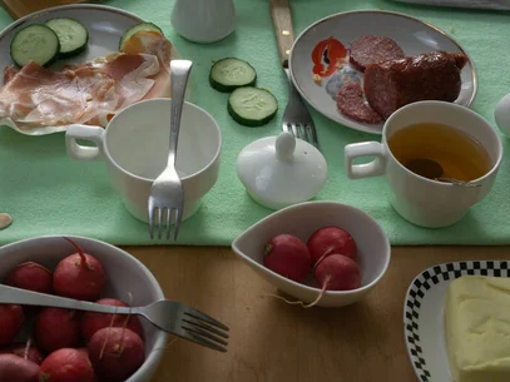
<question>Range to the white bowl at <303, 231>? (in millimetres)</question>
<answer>Maybe 877 millimetres.</answer>
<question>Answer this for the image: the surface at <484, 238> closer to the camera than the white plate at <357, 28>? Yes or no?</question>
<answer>yes</answer>
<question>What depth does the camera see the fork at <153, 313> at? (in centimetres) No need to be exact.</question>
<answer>Approximately 80 centimetres.</answer>
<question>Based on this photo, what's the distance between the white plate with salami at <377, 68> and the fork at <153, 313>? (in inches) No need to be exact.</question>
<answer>The distance is about 12 inches.</answer>
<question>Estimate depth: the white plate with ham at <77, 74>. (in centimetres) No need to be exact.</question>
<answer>The camera is 101 centimetres from the white plate with ham at <77, 74>.</answer>
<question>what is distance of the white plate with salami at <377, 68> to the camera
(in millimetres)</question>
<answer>I'd say 985 millimetres.</answer>
